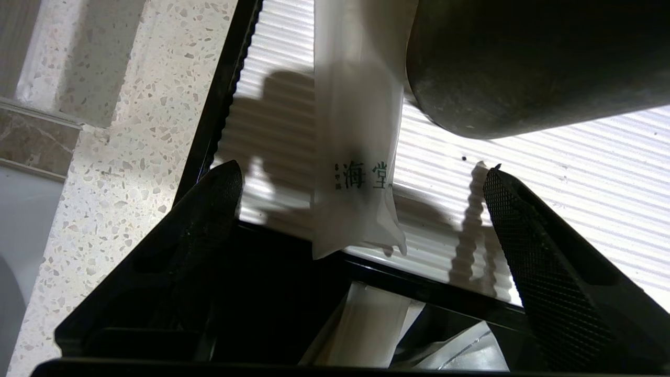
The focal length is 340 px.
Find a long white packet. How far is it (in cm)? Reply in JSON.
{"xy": [352, 192], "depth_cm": 13.1}
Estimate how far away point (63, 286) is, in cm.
20.1
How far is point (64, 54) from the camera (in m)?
0.165
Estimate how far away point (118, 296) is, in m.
0.067
